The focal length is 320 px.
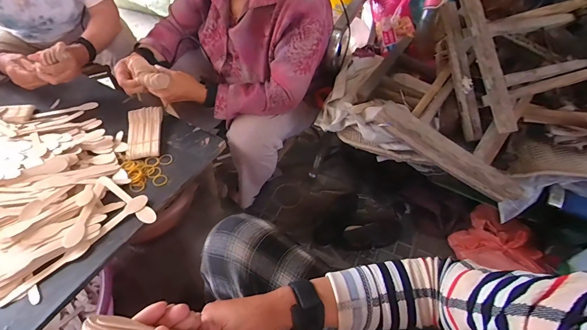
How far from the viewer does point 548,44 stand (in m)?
0.729

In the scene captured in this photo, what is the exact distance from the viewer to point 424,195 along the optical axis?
107.3 cm

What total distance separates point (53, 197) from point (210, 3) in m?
0.587

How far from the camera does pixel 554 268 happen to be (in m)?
0.903

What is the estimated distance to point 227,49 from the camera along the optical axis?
858 mm

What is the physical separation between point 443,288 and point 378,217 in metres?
0.800

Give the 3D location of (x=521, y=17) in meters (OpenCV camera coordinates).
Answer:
(0.499, -0.323, 0.699)

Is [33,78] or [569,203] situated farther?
[33,78]

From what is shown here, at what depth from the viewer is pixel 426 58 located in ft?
3.154

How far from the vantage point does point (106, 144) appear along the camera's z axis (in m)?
0.752

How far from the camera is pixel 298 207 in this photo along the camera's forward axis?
1149 mm

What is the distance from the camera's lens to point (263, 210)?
1223 millimetres

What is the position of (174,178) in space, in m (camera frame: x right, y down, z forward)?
(-0.263, 0.030, 0.704)

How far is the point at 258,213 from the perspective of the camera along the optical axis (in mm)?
1220

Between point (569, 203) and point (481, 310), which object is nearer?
point (481, 310)

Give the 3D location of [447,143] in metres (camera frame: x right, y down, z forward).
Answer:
(0.307, -0.044, 0.635)

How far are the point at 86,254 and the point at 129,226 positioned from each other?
0.272ft

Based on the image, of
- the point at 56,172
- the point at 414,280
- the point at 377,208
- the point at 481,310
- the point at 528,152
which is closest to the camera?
the point at 481,310

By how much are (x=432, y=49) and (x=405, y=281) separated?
32.13 inches

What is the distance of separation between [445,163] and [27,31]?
1.280 m

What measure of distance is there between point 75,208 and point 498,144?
85.2 cm

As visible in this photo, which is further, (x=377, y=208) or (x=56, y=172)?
(x=377, y=208)

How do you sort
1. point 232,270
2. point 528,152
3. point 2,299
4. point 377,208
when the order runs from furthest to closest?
1. point 377,208
2. point 528,152
3. point 2,299
4. point 232,270
